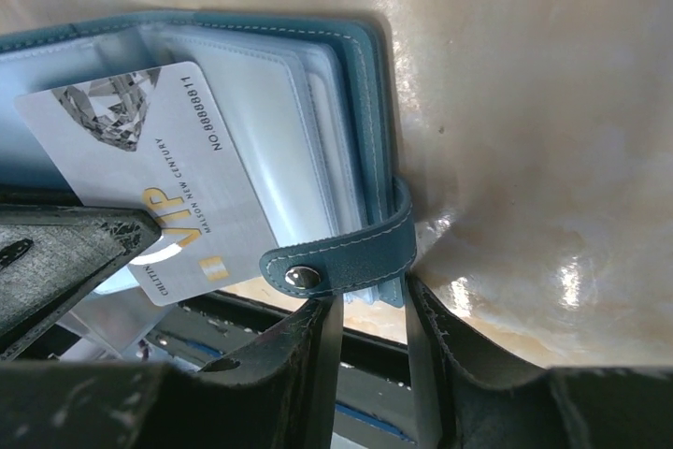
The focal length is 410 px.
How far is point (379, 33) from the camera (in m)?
0.092
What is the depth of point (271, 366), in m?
0.070
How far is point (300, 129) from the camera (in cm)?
11.1
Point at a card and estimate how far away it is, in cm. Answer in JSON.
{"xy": [130, 131], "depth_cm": 12.5}
